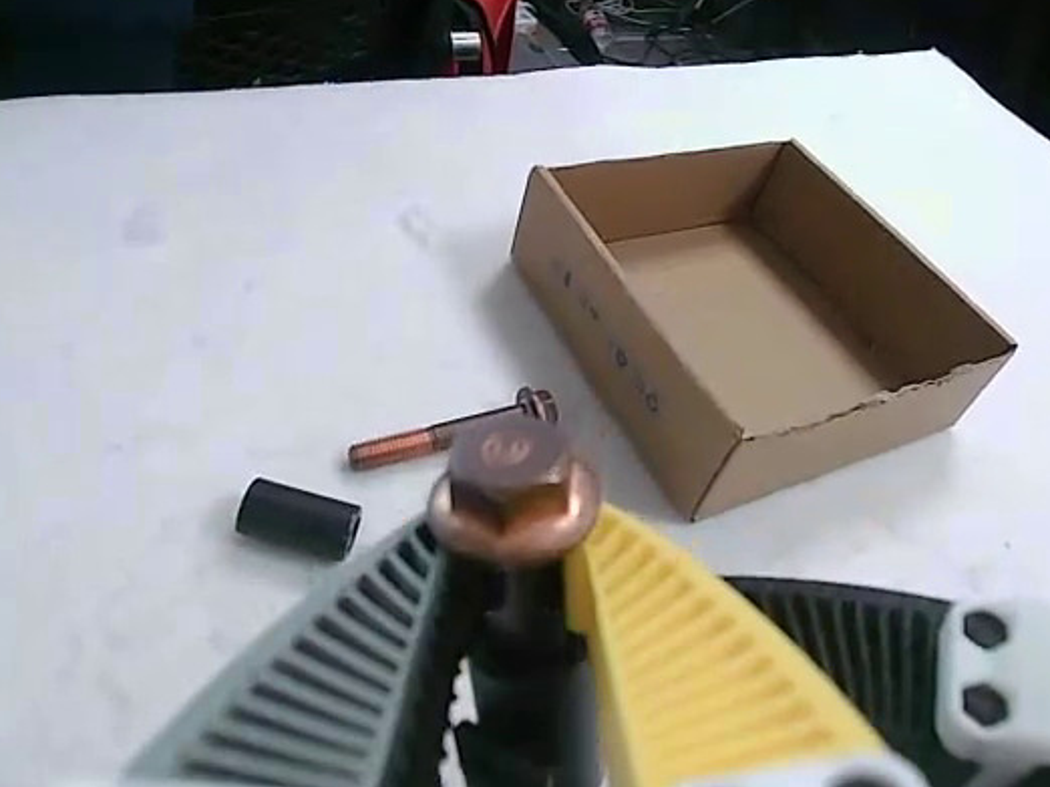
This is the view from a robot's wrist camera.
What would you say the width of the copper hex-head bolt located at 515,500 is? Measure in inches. 0.7 inches.
